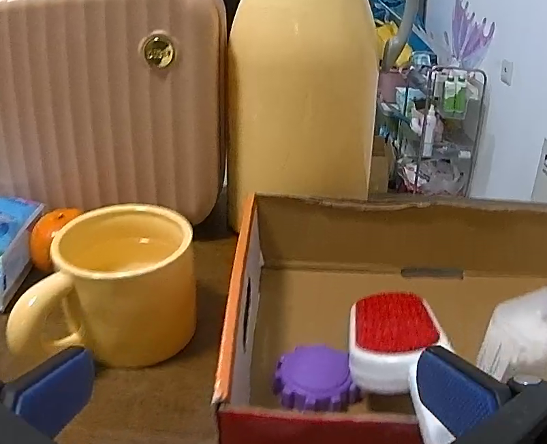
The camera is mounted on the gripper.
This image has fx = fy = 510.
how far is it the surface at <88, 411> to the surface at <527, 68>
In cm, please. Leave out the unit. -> 172.5
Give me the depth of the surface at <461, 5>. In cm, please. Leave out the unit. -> 212.9
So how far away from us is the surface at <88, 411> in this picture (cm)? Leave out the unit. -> 28.6
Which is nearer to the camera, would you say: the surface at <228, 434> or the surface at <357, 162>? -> surface at <228, 434>
